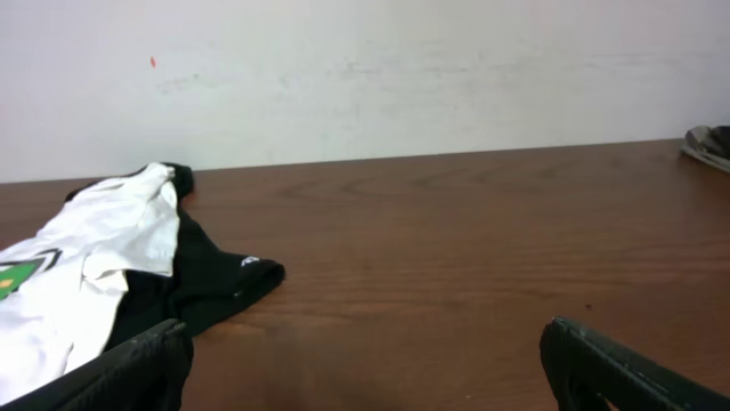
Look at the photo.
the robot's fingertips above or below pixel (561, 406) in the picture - Above.
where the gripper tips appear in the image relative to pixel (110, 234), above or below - Below.
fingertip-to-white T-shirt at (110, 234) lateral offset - 0.263m to the left.
